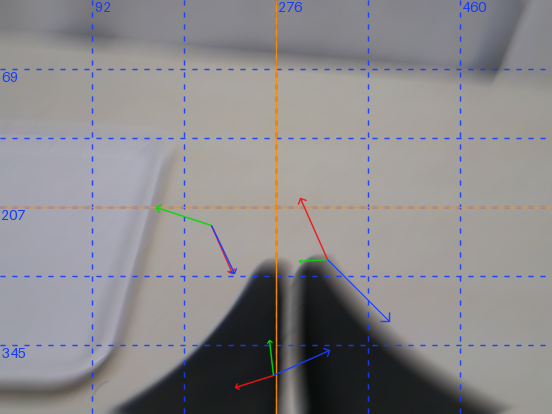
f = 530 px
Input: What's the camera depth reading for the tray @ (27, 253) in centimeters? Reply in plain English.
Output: The tray @ (27, 253) has a depth from the camera of 38.2 cm.
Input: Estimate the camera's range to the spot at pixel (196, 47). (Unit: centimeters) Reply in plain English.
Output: Relative to the camera, the spot at pixel (196, 47) sits at a depth of 69.3 cm.
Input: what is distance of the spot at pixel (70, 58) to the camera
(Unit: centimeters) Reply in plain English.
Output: From the lens, the spot at pixel (70, 58) is about 64.3 cm away.
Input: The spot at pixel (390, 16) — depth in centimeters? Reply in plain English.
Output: The spot at pixel (390, 16) has a depth from the camera of 65.8 cm.
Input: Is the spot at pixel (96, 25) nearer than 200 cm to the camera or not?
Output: yes
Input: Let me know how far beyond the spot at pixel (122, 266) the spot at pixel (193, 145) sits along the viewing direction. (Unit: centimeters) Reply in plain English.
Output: Subtracting the depth of the spot at pixel (122, 266) from that of the spot at pixel (193, 145) gives 13.2 cm.
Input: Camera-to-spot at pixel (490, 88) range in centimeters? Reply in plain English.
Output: The distance from the camera to the spot at pixel (490, 88) is 67.1 cm.
